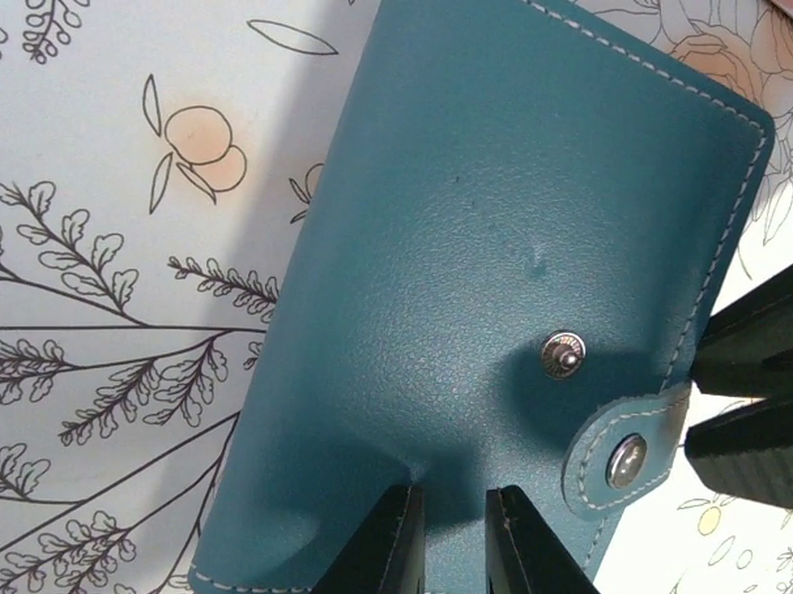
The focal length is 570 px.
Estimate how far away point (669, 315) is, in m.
0.10
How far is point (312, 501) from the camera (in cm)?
8.8
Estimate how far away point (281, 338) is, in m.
0.09
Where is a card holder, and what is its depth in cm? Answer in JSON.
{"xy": [538, 186], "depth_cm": 8.9}
